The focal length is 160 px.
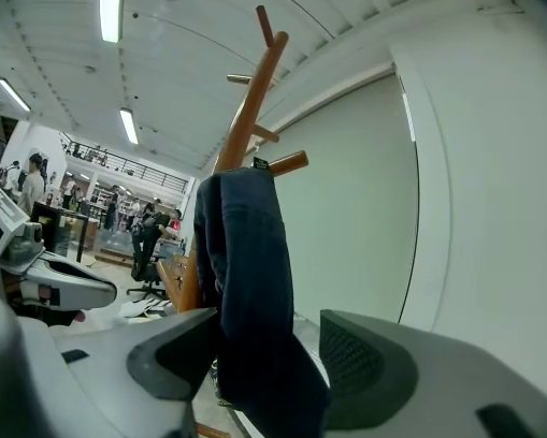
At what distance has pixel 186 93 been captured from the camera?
172.5 centimetres

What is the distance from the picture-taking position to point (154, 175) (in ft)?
14.152

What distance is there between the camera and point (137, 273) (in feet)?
6.471

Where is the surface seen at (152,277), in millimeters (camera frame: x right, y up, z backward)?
(-1923, -908, -2079)

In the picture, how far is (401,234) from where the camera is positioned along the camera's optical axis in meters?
0.611

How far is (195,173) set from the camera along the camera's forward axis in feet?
12.491

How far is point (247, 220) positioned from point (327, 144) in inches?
49.31

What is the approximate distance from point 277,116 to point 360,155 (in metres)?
1.174

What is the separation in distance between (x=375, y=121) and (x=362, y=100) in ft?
0.894

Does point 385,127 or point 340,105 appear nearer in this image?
point 385,127

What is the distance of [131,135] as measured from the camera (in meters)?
2.177

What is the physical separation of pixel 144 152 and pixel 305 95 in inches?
155.58

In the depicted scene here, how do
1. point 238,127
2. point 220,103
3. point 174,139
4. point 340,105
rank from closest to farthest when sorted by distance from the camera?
point 238,127
point 340,105
point 220,103
point 174,139

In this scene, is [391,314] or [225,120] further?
[225,120]

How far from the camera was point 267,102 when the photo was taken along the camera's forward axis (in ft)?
5.287

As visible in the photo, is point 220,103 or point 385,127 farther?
point 220,103

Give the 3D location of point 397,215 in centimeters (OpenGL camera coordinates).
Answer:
(56.2, 2.5, -65.0)

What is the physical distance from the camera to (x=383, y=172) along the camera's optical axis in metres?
0.758

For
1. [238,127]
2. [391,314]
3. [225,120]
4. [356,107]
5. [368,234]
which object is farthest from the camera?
[225,120]

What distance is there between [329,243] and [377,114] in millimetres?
873

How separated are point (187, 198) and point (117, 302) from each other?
345.1 centimetres

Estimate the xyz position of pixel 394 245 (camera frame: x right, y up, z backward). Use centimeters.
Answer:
(53.4, -10.6, -62.1)

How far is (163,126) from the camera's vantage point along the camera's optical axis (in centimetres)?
234.7
